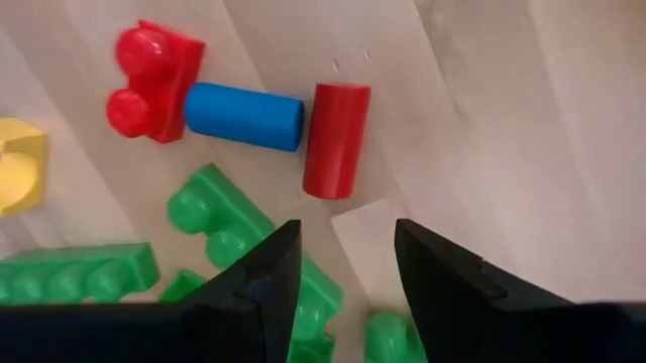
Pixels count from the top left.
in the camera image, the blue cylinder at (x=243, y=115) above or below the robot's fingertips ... above
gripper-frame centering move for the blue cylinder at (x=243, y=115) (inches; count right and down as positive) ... -2, -1
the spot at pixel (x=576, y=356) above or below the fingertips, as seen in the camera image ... below
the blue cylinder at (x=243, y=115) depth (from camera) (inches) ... 7
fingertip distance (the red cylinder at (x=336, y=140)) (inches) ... 3
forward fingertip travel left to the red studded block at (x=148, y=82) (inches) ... 3
